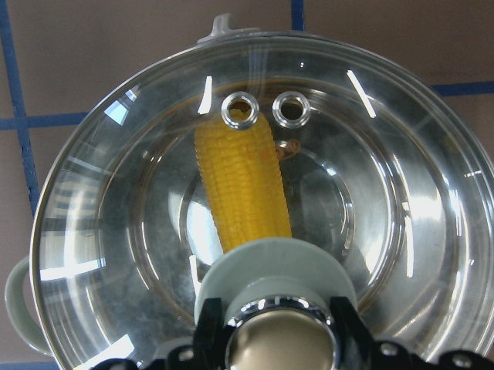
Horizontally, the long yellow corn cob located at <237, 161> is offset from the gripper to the left.
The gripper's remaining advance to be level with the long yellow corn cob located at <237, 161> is 0.062 m.
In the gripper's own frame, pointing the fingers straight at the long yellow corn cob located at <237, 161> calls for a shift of 0.019 m to the left and 0.068 m up.
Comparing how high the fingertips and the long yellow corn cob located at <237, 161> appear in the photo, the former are lower.
